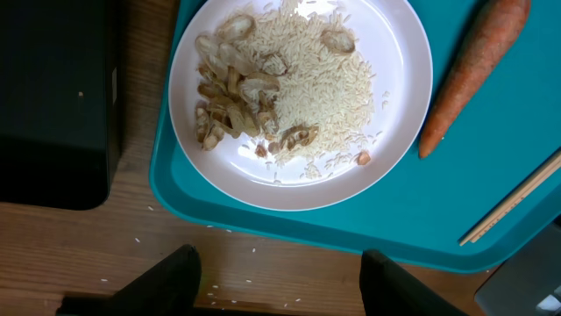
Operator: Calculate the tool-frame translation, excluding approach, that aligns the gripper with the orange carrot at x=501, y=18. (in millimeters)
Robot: Right 140mm and up 73mm
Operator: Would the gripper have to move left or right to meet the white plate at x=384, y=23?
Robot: Right
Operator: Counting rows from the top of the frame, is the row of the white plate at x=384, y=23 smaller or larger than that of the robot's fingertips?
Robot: Smaller
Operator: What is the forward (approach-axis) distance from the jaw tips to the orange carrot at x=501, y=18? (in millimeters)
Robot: 129mm
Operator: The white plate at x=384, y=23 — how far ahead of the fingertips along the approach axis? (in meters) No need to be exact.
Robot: 0.14m
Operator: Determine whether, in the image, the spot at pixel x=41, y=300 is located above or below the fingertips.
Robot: Below
